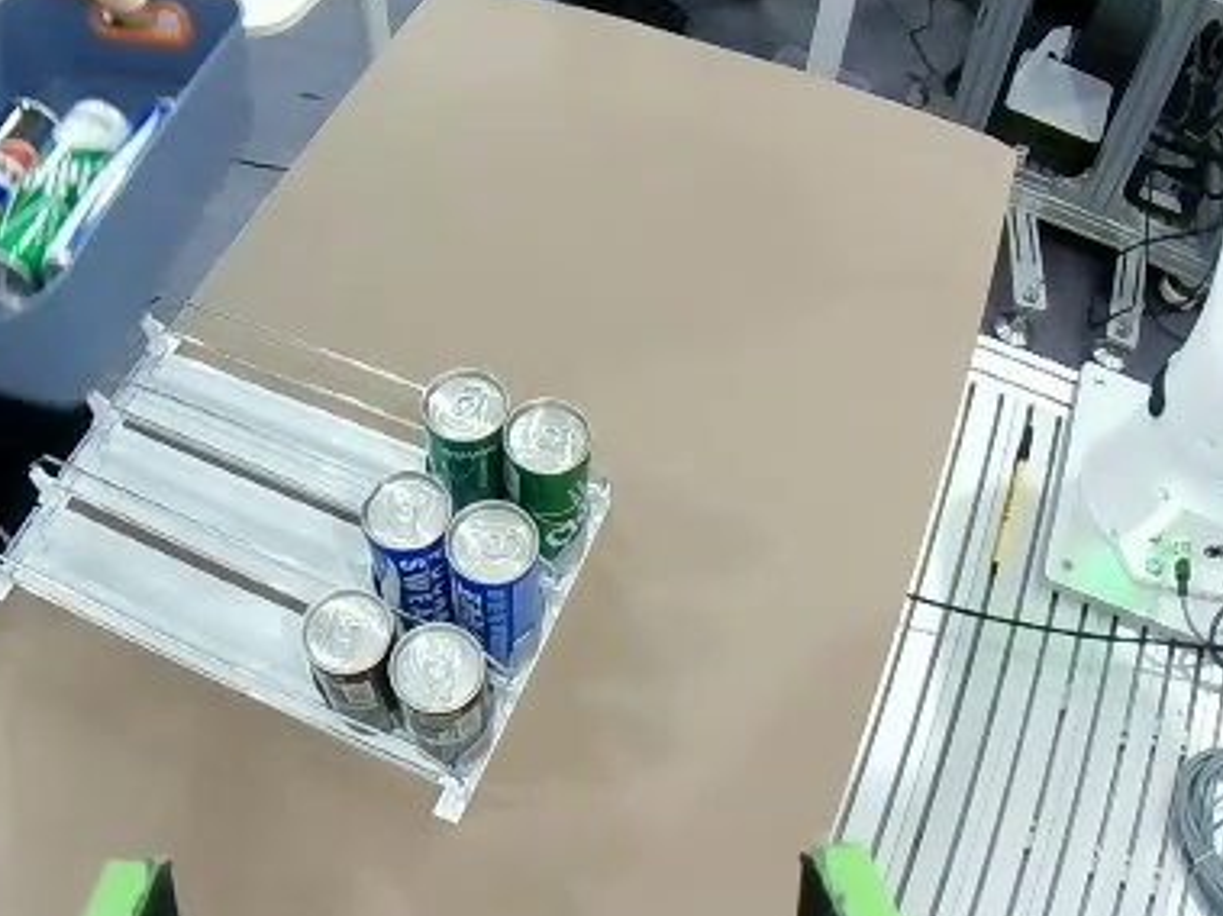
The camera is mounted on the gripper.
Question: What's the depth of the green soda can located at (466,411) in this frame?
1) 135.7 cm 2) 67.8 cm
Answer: 2)

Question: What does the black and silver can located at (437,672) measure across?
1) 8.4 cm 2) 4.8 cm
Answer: 2)

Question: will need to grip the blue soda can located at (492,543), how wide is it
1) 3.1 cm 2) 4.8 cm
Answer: 2)

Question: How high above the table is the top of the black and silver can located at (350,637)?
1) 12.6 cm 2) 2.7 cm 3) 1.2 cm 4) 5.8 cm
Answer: 1)

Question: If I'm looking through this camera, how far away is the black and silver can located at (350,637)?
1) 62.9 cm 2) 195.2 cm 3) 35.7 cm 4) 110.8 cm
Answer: 1)

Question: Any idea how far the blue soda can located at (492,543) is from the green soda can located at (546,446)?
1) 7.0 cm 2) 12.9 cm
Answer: 1)

